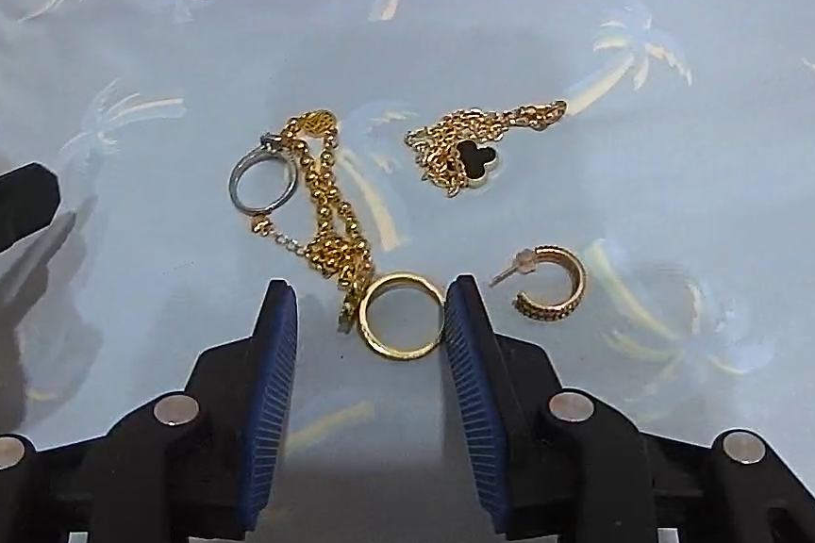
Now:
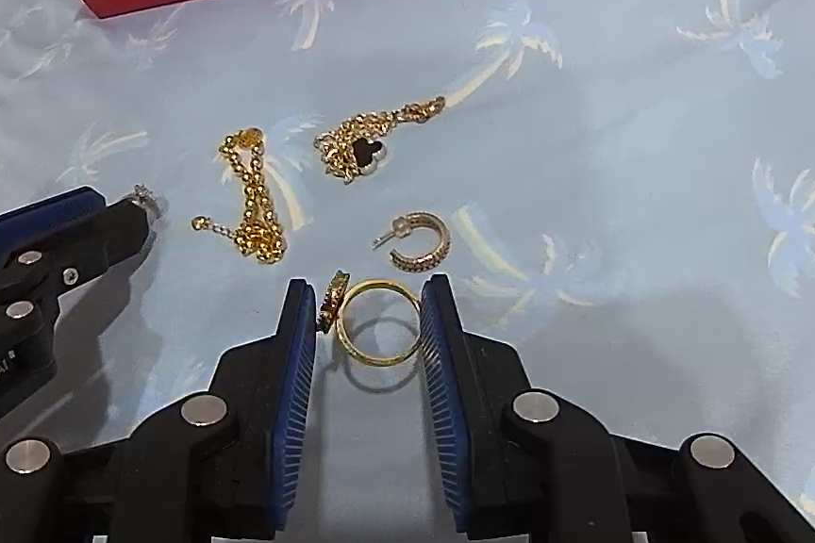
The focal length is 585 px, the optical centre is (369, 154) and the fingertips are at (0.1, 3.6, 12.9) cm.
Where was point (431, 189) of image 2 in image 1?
[559, 217]
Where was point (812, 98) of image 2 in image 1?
out of view
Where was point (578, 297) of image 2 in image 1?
[730, 363]
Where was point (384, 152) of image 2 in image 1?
[497, 162]
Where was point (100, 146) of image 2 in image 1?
[121, 110]
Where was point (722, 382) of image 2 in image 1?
out of view
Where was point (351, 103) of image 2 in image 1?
[450, 98]
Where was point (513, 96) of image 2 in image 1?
[644, 113]
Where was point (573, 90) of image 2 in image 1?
[707, 114]
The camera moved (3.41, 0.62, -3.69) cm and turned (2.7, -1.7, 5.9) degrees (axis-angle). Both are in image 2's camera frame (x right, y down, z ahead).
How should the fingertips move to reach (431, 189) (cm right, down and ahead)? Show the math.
Match in image 1: (559, 217)
Lens distortion: small
Without the rotation = (559, 217) rotated by (-2.7, 1.7, -5.9) degrees = (586, 225)
Parallax in x = 586 - 431 = 155 px
Pixels from centre = 586 - 369 = 217 px
Depth = (focal length * move right - pixels from centre * move ahead) / parallax = (585 * 3.41 - 217 * (-3.69)) / 155 = (1994.85 - (-800.73)) / 155 = 2795.58 / 155 = 18.0 cm
Right of the camera = (x - centre x) * depth / focal length = (431 - 369) * 18.0 / 585 = 1.9 cm
Down from the camera = (y - centre y) * depth / focal length = (189 - 154) * 18.0 / 585 = 1.1 cm
From the fingertips = (right, down, depth) - fingertips = (1.9, 1.1, 18.0) - (0.1, 3.6, 12.9) = (1.8, -2.5, 5.1) cm
If I closed now, would that point be between the fingertips? no
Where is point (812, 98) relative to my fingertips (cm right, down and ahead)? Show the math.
Match in image 1: out of view, so can't triangulate
Estimated depth ≈ 15.2 cm
Right of the camera ≈ 14.6 cm
Down from the camera ≈ -1.9 cm
From the fingertips = (right, down, depth) - fingertips = (14.6, -1.9, 15.2) - (0.1, 3.6, 12.9) = (14.5, -5.5, 2.3) cm
If I closed now, would that point be between the fingertips? no
